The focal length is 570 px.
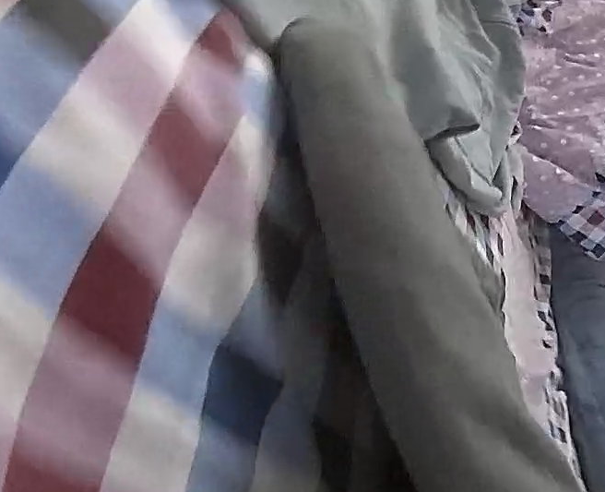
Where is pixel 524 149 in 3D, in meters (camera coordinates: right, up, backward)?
(0.308, 0.152, -0.773)

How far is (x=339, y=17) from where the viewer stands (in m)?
0.315

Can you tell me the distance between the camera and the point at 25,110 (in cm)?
11.3

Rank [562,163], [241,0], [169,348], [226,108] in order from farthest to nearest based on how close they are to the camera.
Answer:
[562,163], [241,0], [226,108], [169,348]

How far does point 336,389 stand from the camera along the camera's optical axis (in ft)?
0.640

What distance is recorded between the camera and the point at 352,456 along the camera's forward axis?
194mm

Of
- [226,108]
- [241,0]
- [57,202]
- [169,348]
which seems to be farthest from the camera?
[241,0]

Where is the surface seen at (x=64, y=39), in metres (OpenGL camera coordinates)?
(-0.058, 0.052, -0.123)

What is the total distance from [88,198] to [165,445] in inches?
2.39

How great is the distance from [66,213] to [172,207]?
0.033 meters

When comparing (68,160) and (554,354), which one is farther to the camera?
(554,354)

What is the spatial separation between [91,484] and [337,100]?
140 mm

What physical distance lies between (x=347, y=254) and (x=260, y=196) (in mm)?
33

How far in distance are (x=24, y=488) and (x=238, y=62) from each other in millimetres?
145

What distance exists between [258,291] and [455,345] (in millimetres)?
60

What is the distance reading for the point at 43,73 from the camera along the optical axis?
117 mm

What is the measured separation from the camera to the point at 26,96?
0.370 ft

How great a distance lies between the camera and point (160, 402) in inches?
5.16

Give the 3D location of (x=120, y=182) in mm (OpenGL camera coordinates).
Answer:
(-44, 17, -132)

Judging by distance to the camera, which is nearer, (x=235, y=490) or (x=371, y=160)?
(x=235, y=490)

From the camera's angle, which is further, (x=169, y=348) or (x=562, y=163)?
(x=562, y=163)

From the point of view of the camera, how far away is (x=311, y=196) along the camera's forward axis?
204mm

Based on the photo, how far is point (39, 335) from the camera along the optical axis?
10.7cm
